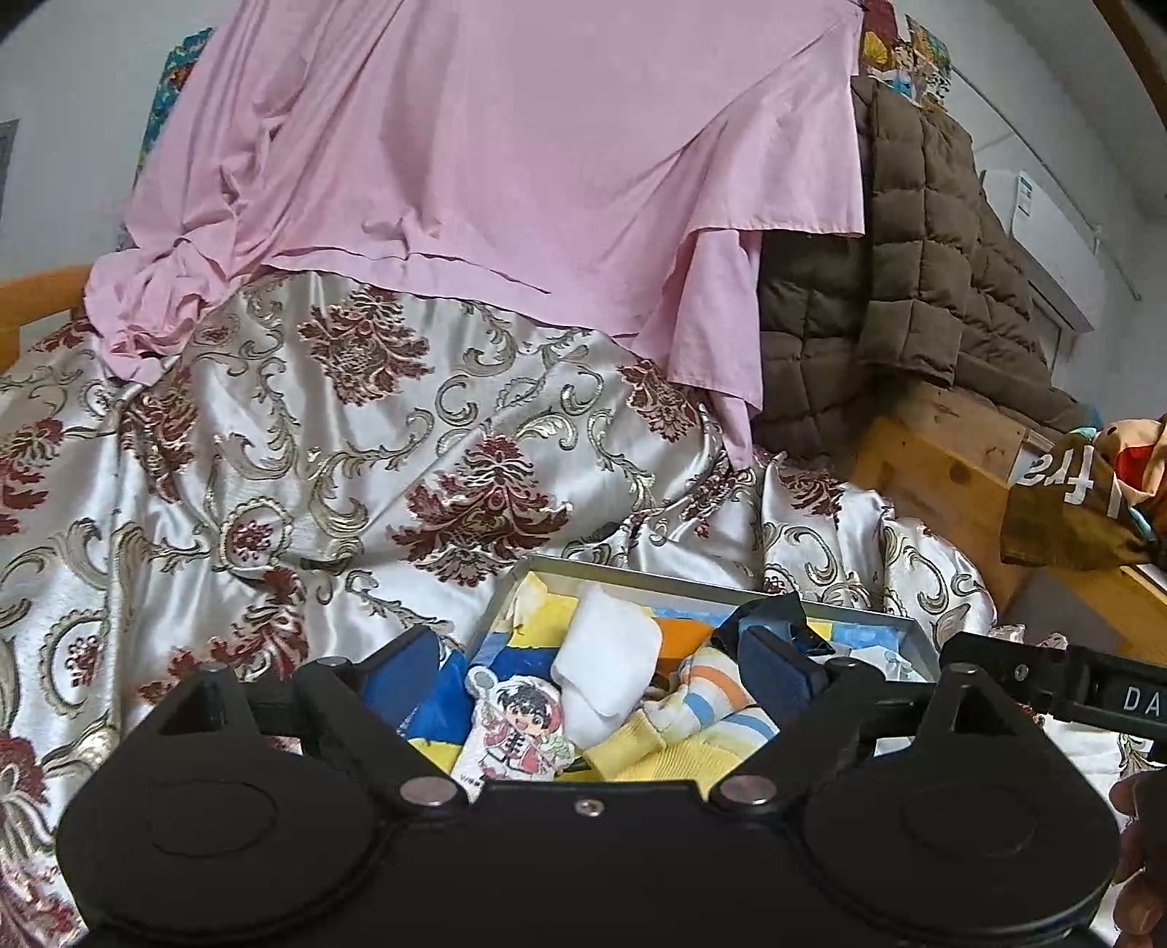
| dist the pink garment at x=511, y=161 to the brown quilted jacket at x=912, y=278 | 64.9 centimetres |
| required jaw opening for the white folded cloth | 5.8 centimetres |
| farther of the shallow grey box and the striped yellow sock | The shallow grey box |
